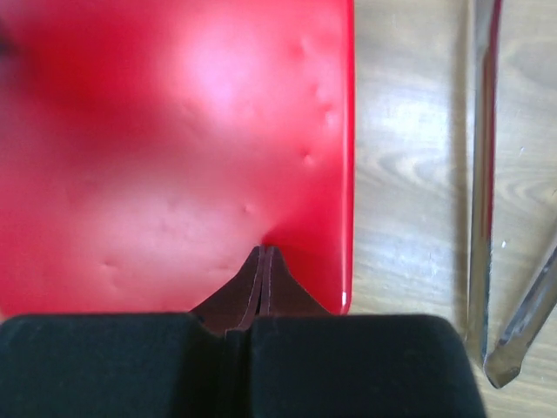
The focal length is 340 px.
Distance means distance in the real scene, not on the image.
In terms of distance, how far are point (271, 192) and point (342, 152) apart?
0.034 m

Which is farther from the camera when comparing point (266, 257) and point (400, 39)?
point (400, 39)

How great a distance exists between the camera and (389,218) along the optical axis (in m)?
0.212

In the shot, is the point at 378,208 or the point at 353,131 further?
the point at 378,208

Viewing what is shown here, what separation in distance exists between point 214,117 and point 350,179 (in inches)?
2.48

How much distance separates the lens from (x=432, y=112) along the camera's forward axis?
19.9 cm

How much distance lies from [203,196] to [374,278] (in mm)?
127

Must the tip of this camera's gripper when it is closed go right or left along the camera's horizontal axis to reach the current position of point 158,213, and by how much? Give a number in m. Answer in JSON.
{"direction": "left", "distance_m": 0.049}

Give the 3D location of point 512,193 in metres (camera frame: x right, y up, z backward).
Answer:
(0.138, 0.010, -0.202)

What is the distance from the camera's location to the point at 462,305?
217mm

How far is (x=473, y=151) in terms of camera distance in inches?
7.88

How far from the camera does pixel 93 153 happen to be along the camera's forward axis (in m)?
0.150

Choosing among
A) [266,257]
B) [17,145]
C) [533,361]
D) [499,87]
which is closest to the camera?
[266,257]

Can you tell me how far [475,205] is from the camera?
0.205 meters

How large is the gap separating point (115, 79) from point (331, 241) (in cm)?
11.5

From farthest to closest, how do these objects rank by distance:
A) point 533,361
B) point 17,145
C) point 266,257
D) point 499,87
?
point 533,361 > point 499,87 > point 17,145 > point 266,257

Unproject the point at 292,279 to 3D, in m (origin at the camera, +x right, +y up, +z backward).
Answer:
(0.004, -0.021, -0.105)

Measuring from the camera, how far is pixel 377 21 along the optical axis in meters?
0.194

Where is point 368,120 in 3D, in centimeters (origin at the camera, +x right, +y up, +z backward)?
(5.2, 5.4, -20.3)

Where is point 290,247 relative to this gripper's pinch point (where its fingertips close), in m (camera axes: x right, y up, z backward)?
(0.010, 0.003, -0.001)

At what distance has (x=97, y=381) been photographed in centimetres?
3.0

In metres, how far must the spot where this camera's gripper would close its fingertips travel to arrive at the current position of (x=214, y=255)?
0.024

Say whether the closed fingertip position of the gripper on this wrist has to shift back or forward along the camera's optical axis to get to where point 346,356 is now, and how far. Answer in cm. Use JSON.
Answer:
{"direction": "back", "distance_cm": 11.8}

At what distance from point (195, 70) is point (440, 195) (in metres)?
0.156

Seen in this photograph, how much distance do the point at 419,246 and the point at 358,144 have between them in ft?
0.242

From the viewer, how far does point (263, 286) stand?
0.100 m

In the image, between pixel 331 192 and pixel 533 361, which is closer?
pixel 331 192
